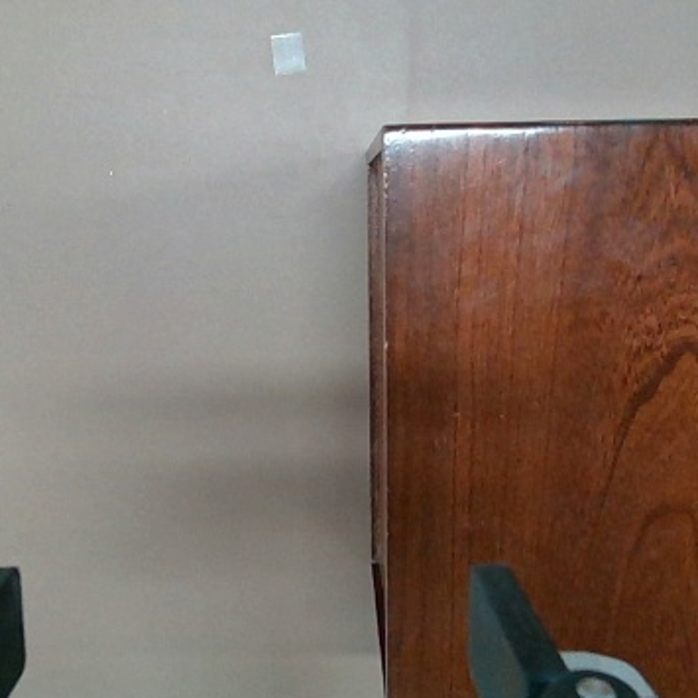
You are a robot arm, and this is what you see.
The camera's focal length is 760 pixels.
Up/down to aim the jaws at the block (camera frame) - up
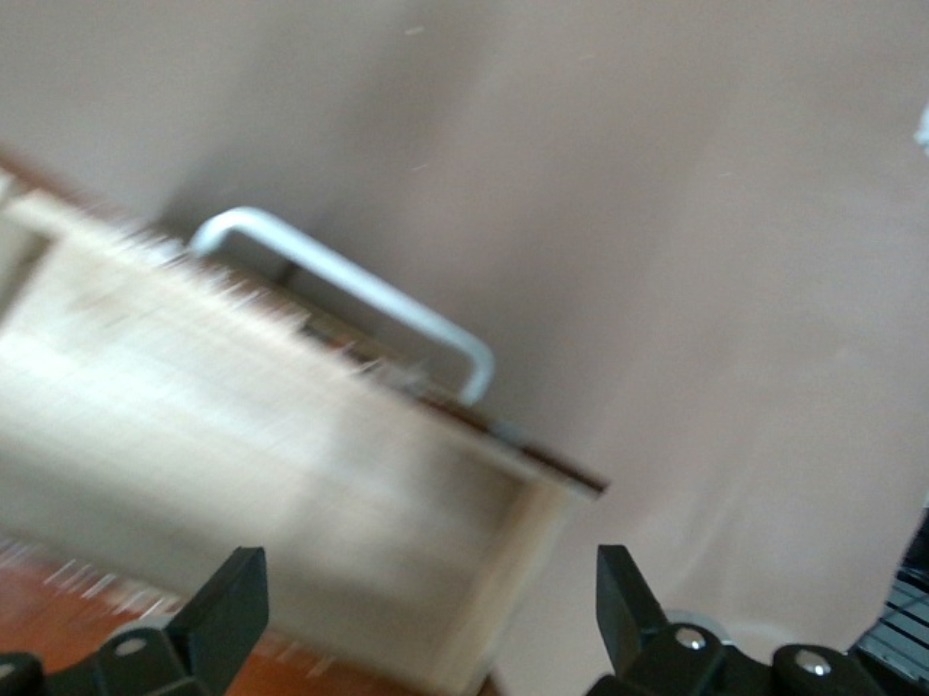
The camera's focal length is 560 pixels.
Up/down to aim the jaws at the white handle (camera frame) - up
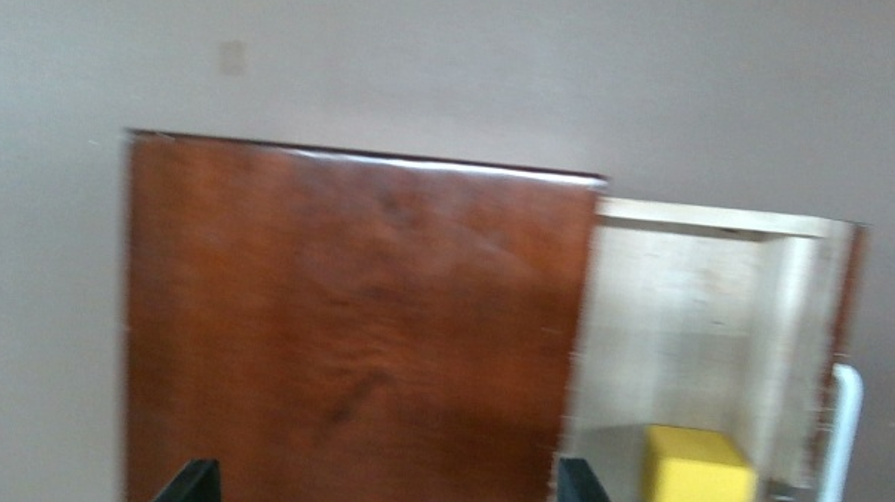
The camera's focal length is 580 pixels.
Up/down to aim the jaws at the small bright yellow cube (camera frame) - down
